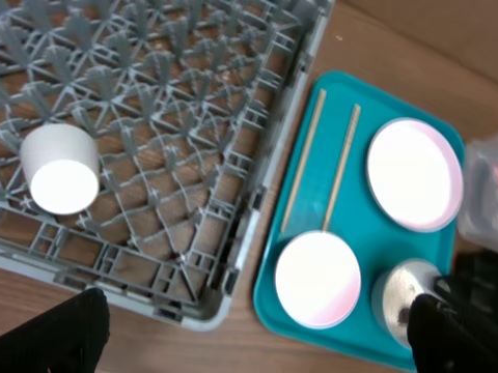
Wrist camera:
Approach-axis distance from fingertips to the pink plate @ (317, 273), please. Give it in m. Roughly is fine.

0.29m.

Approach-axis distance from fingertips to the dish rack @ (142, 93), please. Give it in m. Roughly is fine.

0.35m.

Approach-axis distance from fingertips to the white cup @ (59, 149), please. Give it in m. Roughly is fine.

0.23m.

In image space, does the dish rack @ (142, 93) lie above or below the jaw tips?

Above.

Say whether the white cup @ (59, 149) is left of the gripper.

Yes.

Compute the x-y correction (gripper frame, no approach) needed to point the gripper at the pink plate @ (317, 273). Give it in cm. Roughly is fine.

Right: 8cm, then down: 24cm.

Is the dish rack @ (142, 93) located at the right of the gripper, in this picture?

No.

